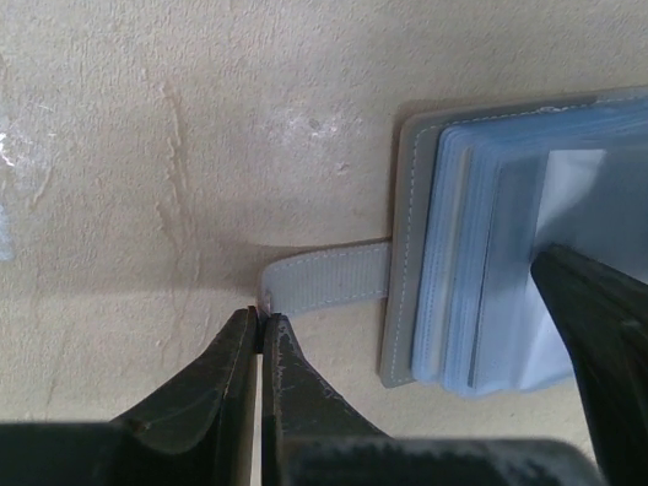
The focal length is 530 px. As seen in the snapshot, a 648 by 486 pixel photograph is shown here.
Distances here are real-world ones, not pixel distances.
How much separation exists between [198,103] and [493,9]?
77mm

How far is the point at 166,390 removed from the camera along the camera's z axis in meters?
0.087

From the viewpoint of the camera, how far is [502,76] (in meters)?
0.143

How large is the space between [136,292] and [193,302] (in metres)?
0.017

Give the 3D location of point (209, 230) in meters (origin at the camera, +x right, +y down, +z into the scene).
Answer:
(-0.033, -0.004, 0.147)

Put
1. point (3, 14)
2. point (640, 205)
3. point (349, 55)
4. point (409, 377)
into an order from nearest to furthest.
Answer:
point (3, 14), point (349, 55), point (640, 205), point (409, 377)

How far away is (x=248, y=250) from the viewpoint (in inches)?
6.07

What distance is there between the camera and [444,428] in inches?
8.96

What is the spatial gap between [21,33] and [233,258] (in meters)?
0.078

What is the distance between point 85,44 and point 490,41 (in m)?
0.099

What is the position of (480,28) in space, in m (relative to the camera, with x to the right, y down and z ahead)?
(0.039, -0.054, 0.135)

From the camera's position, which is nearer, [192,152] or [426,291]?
[192,152]

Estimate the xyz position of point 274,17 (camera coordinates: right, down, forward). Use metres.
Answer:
(-0.012, -0.052, 0.121)

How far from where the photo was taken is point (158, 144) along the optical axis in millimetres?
130

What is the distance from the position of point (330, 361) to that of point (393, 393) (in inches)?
1.34

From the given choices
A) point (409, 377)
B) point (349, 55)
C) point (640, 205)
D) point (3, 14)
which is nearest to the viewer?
point (3, 14)

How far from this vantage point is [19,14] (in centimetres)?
10.7

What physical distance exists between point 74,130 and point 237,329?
0.204 feet

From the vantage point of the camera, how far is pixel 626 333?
120mm

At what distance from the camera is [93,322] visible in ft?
0.507

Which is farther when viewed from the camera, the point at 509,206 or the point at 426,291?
the point at 426,291

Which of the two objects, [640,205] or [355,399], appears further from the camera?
[355,399]

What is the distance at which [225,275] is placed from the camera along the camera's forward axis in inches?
6.18
